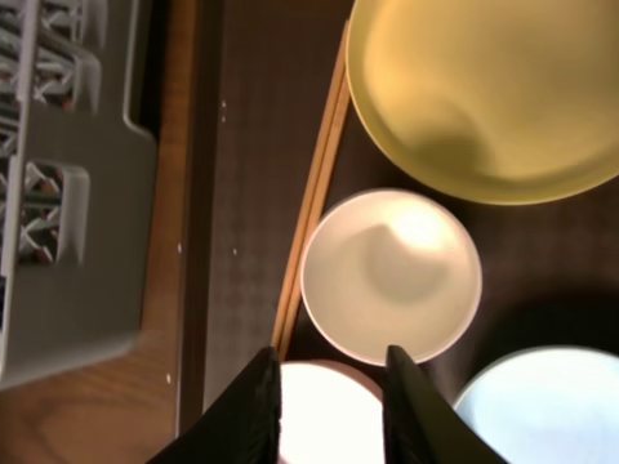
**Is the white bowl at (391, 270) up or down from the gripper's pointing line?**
down

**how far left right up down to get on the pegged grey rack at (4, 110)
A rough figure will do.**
26cm left, 2cm up

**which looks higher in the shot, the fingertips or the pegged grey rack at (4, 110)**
the pegged grey rack at (4, 110)

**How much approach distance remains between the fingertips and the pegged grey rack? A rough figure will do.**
27cm

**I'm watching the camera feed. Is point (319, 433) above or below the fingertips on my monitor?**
below

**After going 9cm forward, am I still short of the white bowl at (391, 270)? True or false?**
true

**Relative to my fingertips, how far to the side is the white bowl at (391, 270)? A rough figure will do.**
4cm right

